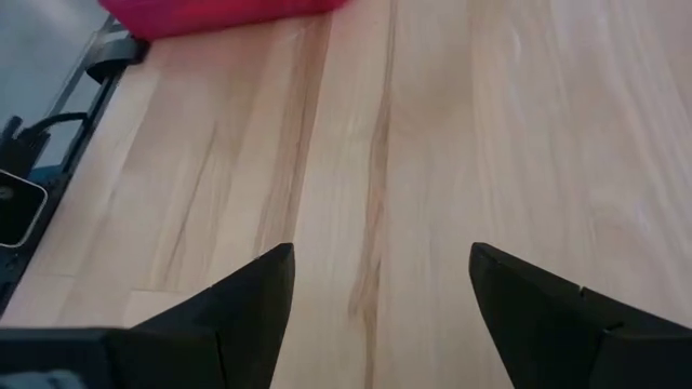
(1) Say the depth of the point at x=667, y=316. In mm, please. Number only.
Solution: 131
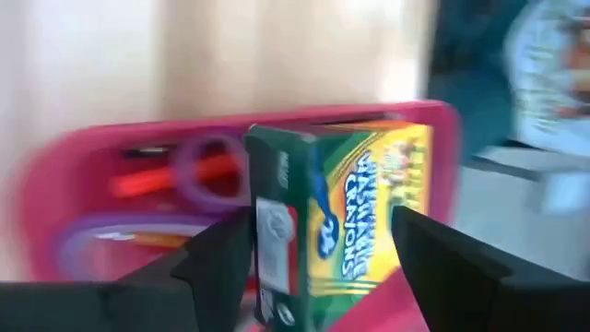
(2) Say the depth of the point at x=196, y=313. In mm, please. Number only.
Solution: 62
